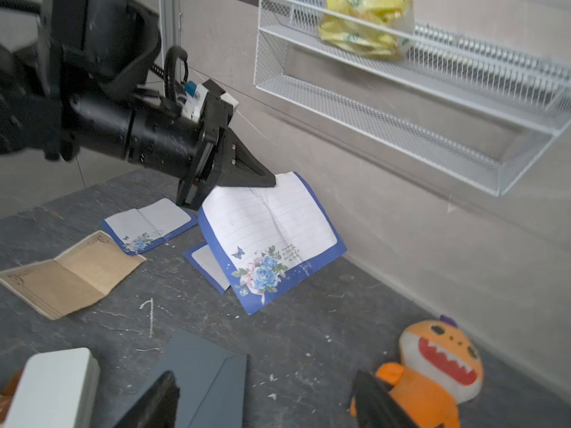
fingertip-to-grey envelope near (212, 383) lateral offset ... Left: 88 mm
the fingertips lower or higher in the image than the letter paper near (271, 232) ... Lower
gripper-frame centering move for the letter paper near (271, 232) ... Left: 2 mm, down: 32 mm
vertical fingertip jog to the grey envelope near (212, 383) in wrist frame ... Down: 270 mm
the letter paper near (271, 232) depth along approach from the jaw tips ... 180 mm
